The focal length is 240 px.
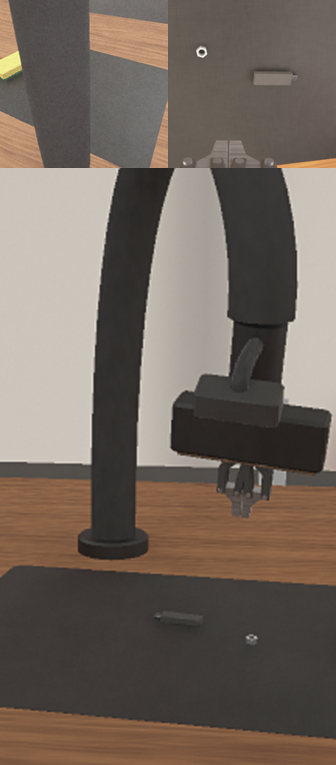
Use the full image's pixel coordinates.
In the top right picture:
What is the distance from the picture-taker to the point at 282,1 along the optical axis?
22.6 cm

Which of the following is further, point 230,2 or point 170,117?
point 170,117

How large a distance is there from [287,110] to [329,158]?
4.44 inches

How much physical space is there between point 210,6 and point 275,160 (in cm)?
22.1

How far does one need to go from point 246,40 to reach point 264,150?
15.3cm

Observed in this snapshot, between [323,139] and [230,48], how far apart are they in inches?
7.06

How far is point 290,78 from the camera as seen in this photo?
261 millimetres

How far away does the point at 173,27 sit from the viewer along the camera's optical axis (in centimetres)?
21.8

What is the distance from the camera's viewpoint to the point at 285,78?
260 mm

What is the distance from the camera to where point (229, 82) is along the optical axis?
0.844ft

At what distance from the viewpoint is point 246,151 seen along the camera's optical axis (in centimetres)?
31.1

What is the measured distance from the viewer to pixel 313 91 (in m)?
0.283

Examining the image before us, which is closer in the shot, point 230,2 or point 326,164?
point 230,2

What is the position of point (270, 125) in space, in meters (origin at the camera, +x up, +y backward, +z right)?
(-0.052, -0.297, 0.023)

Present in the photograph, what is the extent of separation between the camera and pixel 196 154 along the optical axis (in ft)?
0.982

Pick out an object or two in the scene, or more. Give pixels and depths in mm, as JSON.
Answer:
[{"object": "nut", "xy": [201, 54], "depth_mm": 233}, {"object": "plug", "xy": [274, 78], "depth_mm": 257}]

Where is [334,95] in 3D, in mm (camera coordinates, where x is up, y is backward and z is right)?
(-13, -291, 97)

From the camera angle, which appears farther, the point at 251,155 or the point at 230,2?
the point at 251,155
